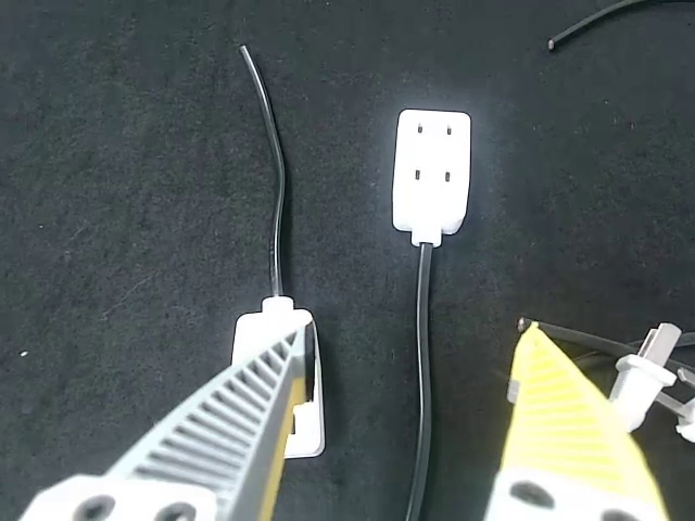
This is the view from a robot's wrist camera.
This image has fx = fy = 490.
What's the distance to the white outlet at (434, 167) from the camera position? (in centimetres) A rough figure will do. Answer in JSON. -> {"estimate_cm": 19}
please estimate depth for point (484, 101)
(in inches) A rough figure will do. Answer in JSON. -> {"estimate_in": 9}
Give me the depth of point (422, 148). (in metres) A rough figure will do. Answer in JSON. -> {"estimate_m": 0.19}
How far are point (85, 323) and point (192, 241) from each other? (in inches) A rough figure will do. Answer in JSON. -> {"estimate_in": 2}
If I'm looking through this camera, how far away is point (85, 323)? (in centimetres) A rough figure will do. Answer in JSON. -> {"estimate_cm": 19}
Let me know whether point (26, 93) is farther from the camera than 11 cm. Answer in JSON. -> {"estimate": true}
